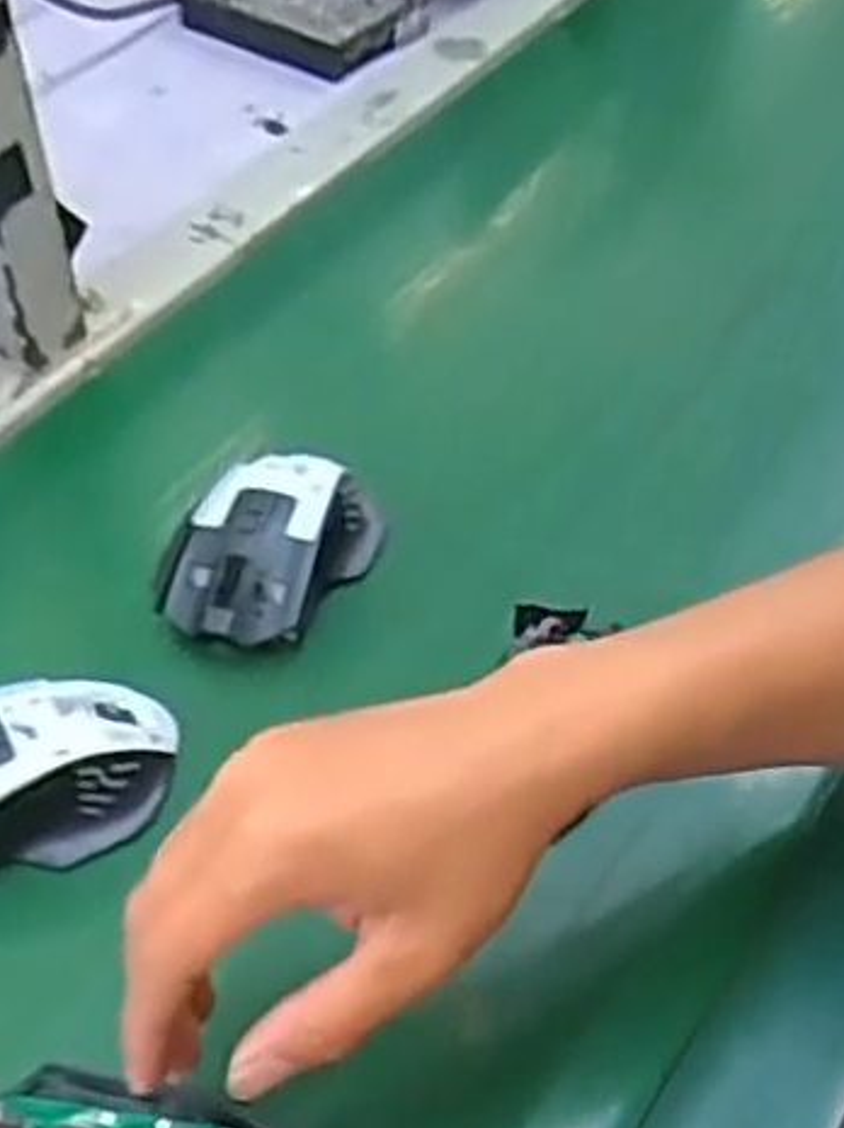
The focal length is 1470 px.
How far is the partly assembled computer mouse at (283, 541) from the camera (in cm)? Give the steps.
Opposite edges: (348, 469), (182, 638)
True size ≈ 9.6 cm
Size in the image = √((348 - 182)² + (638 - 469)²) = 237 px
Depth = focal length · true size / size in the image = 1470 · 9.6 / 237 = 59.5 cm
